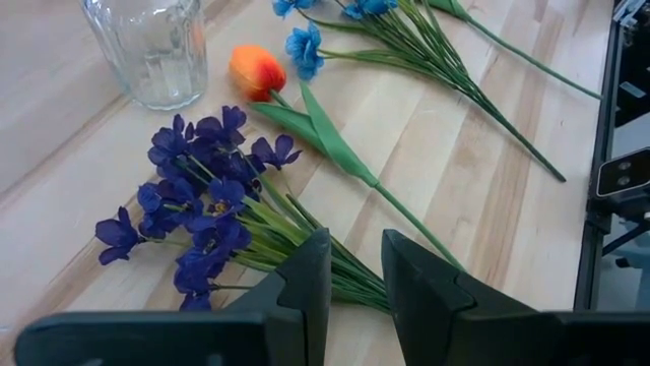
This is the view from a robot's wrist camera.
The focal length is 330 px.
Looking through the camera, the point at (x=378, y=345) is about 208 mm away.
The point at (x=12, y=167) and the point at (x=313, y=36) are 212 mm apart.
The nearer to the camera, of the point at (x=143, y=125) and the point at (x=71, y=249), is the point at (x=71, y=249).
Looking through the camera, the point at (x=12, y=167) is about 192 mm away.
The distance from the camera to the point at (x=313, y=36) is 252 mm.
